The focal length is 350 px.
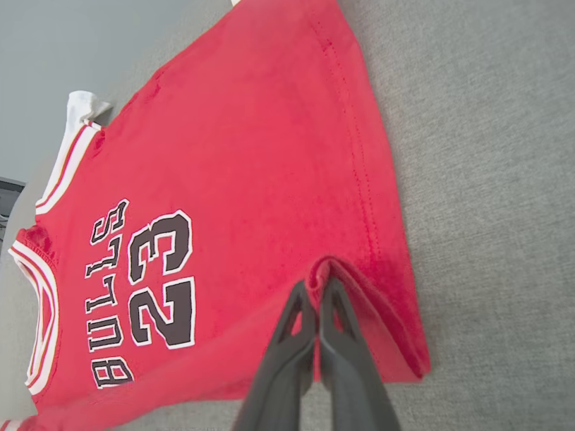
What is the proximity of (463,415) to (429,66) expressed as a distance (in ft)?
0.449

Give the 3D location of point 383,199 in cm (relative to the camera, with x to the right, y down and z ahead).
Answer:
(4.1, -0.7, 14.5)

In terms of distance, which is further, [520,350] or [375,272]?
[375,272]

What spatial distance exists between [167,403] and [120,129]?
0.227m

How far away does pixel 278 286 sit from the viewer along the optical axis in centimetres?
16.9

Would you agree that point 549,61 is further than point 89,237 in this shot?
No

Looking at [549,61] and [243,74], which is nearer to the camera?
[549,61]

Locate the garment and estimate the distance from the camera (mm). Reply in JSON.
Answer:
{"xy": [242, 167], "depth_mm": 205}

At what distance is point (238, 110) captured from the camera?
0.713 feet

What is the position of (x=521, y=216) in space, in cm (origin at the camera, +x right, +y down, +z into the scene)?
(7.8, 0.0, 11.1)

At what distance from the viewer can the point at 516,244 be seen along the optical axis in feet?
0.361

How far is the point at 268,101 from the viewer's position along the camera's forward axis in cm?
20.1

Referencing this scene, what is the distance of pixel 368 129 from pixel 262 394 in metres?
0.124

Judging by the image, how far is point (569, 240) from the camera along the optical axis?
101 millimetres

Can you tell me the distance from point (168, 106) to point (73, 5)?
486 millimetres

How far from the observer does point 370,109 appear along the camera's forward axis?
0.516ft

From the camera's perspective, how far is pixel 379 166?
149 mm

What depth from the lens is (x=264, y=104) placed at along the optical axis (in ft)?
0.663
